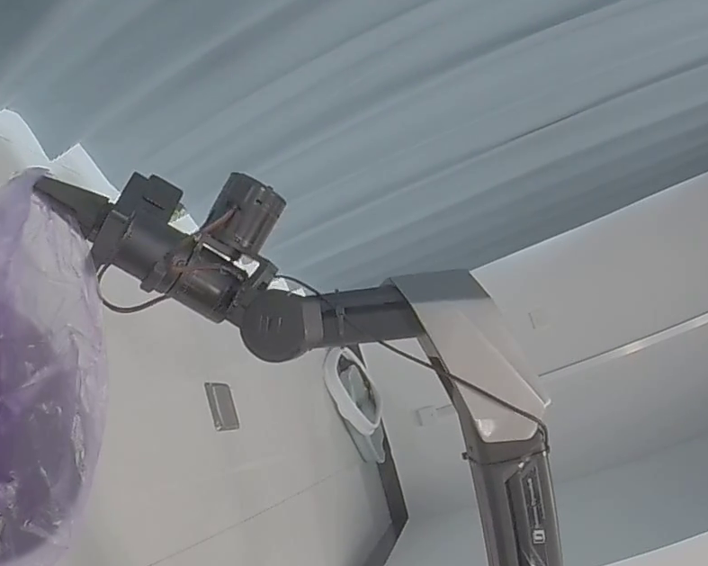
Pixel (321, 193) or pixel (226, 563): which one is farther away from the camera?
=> pixel (321, 193)
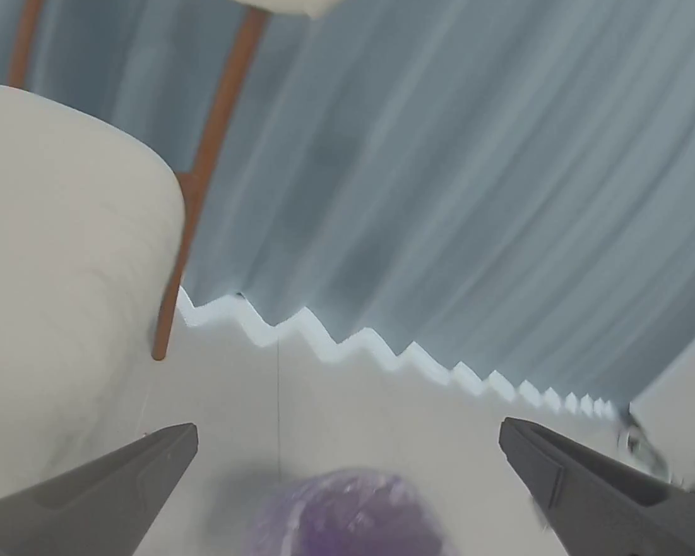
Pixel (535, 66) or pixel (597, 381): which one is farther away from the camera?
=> pixel (597, 381)
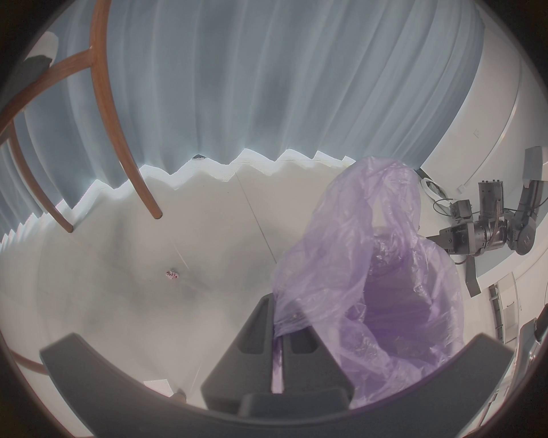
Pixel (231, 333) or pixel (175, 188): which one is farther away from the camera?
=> pixel (175, 188)
